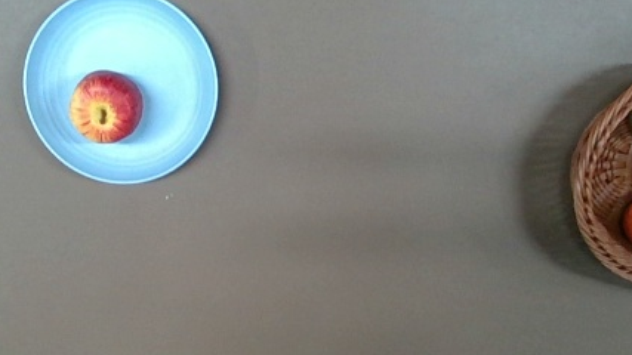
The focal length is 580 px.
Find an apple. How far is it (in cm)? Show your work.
Location: (107, 104)
Endpoints: (74, 91), (138, 123)
Span in pixels = √((138 − 74)² + (123 − 91)²) = 72 px
Physical span ≈ 6.7 cm
Depth = focal length × physical span / span in pixels = 580 × 6.7 / 72 = 54.0 cm
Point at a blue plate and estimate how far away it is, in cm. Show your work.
Location: (129, 33)
Endpoints: (24, 85), (216, 85)
Span in pixels = 216 − 24 = 192 px
Physical span ≈ 19.6 cm
Depth = focal length × physical span / span in pixels = 580 × 19.6 / 192 = 59.2 cm
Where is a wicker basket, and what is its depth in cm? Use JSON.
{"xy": [613, 166], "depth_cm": 63.5}
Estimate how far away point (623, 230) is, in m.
0.644
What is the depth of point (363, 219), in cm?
65.5
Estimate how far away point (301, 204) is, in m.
0.648
